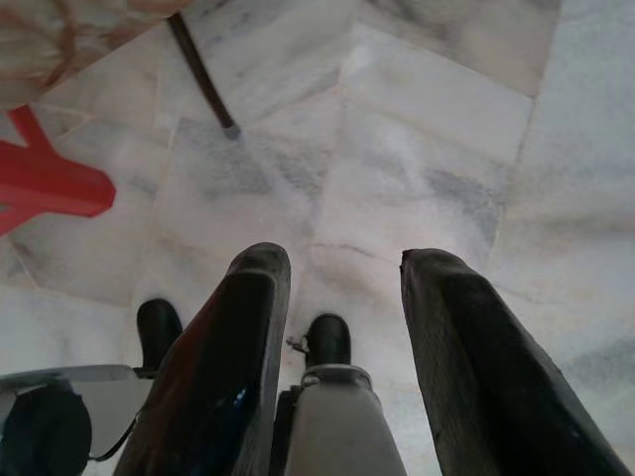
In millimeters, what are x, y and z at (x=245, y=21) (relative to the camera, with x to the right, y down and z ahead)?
(-119, -361, 675)

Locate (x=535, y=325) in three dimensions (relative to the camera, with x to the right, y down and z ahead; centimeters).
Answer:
(35.2, 14.7, 63.8)

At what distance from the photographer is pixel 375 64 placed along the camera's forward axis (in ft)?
2.16

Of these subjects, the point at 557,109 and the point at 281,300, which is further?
the point at 557,109

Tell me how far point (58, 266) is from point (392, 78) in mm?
646

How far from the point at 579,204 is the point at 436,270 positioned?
68.1 cm

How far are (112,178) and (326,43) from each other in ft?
1.41

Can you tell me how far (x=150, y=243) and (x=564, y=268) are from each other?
0.68 m

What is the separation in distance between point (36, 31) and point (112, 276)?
0.41 meters

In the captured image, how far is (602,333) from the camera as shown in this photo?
2.068 feet

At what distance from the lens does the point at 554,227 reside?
0.64 meters

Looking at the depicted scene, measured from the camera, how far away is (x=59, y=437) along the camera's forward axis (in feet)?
1.01

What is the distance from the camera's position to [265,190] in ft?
2.18

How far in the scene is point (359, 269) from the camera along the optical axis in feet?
2.14

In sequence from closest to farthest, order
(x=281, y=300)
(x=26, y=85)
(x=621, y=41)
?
(x=281, y=300) < (x=26, y=85) < (x=621, y=41)

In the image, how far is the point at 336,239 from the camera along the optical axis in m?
0.66

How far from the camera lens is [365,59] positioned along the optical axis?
0.66 metres

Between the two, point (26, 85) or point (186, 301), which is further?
point (186, 301)

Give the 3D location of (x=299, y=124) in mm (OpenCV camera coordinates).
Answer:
(-28, -182, 664)

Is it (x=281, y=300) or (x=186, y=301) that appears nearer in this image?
(x=281, y=300)

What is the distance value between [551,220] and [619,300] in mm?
165

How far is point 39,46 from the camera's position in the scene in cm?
38.3

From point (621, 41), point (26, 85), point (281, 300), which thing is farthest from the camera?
point (621, 41)
